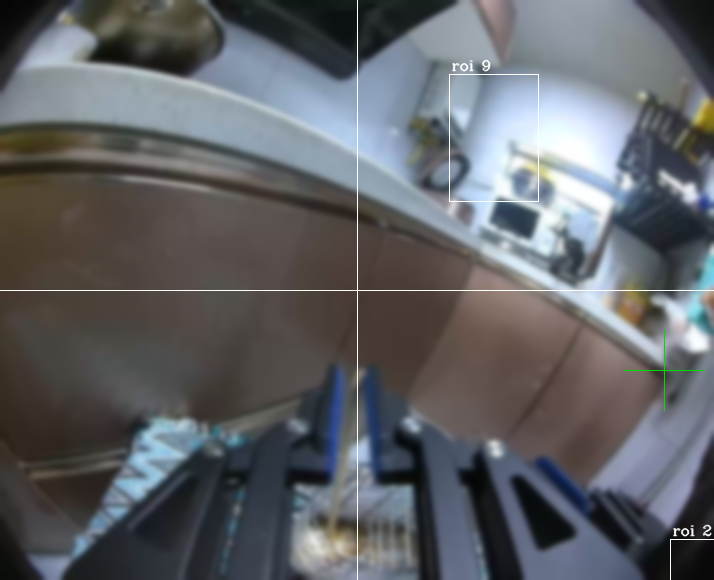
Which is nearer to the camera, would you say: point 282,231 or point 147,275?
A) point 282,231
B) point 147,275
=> B
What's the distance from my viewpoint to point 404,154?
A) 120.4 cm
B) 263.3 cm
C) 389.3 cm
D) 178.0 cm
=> A
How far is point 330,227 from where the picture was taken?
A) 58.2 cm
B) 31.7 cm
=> B
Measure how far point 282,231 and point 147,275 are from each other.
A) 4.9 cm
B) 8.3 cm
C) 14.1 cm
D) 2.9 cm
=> C
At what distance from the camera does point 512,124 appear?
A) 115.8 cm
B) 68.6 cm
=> A
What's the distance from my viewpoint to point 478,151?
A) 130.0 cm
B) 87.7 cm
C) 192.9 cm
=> A
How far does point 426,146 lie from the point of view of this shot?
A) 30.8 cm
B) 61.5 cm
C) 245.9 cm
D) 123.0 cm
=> D
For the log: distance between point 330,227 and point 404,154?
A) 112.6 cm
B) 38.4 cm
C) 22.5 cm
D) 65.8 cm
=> A
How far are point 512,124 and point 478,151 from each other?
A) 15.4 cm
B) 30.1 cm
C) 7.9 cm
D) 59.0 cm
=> B
